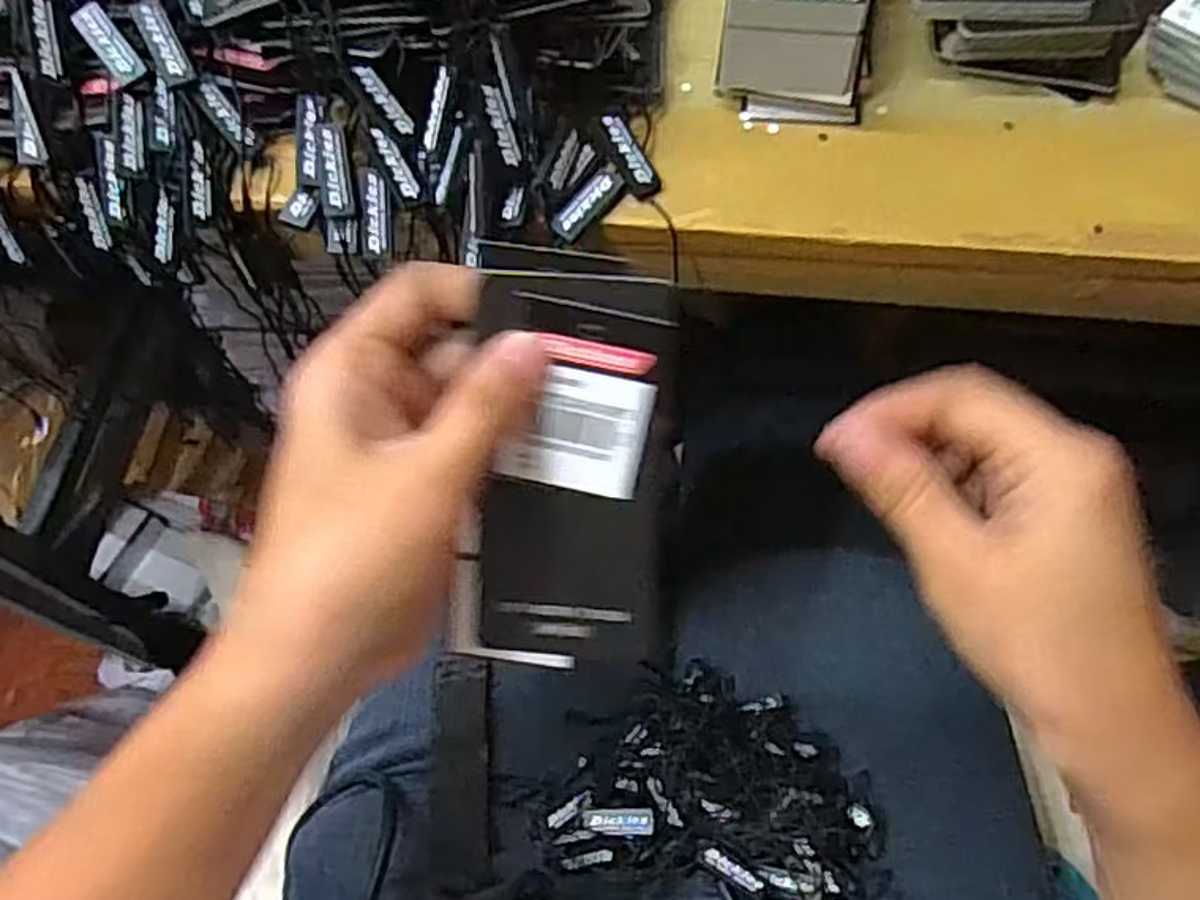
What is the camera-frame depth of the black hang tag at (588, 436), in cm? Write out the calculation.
Edges: (573, 249), (552, 666)
Physical size parallel to the image plane: about 11.3 cm
Apparent size = sqrt((573 - 552)^2 + (666 - 249)^2) = 418 px
Focal length: about 900 px
Depth = focal length * physical size / apparent size = 900 * 11.3 / 418 = 24.3 cm
